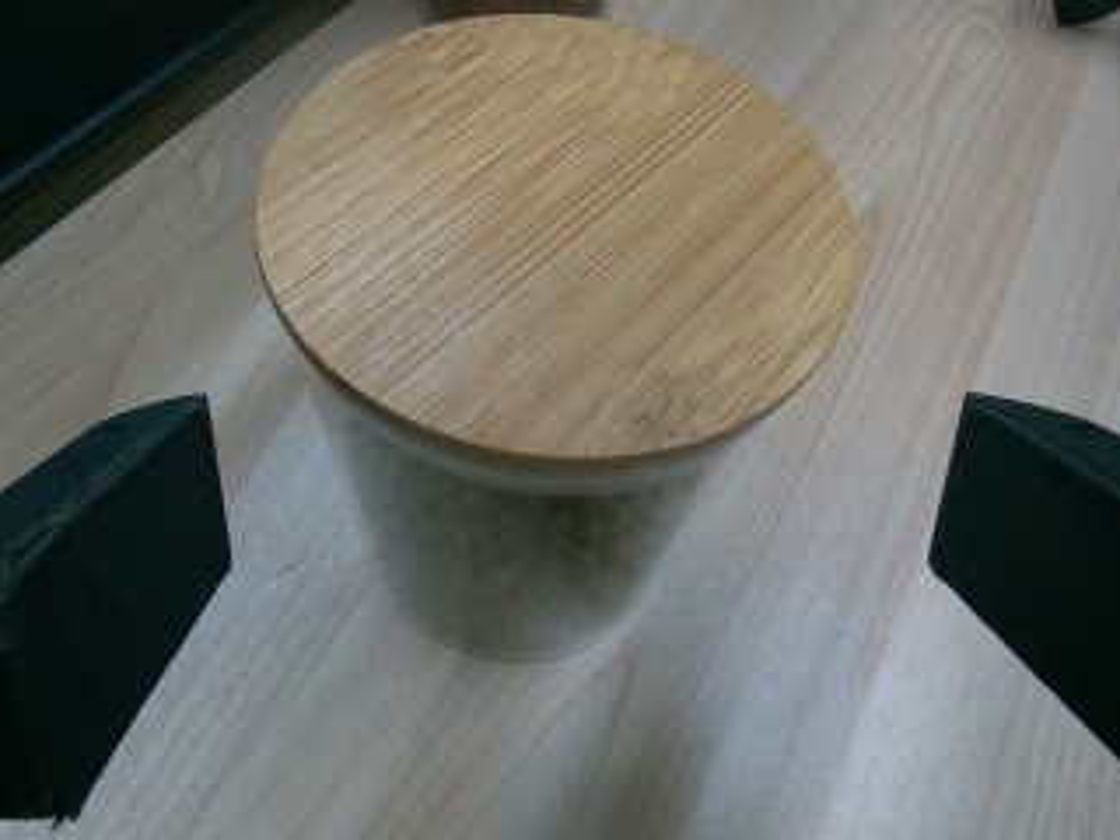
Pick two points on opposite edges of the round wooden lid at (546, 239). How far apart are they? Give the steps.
Real span ≈ 6.4 cm
Edges: (260, 239), (855, 239)
Span in pixels = 855 − 260 = 595 px
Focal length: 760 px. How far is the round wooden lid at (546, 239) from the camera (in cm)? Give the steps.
Depth = focal length × real span / span in pixels = 760 × 6.4 / 595 = 8.2 cm
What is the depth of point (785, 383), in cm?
7.4
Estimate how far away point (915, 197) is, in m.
0.207
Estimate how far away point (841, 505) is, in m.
0.161
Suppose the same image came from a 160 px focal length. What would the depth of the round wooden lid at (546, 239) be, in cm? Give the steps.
Depth = focal length × real span / span in pixels = 160 × 6.4 / 595 = 1.7 cm
